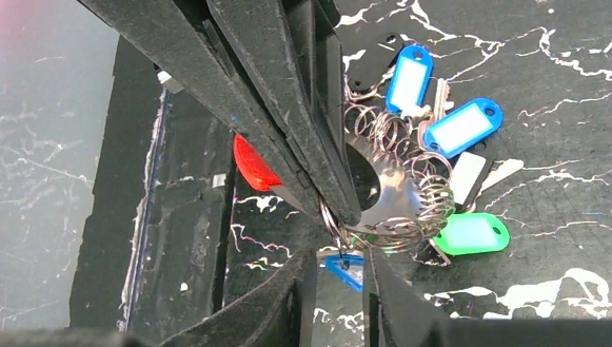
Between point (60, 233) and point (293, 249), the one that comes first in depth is point (293, 249).
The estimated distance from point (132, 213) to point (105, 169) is 5.2 cm.
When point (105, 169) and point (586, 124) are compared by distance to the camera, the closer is point (586, 124).
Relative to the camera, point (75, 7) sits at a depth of 47.5 cm.
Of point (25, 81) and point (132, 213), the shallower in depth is point (132, 213).
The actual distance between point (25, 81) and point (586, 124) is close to 47.6 cm.
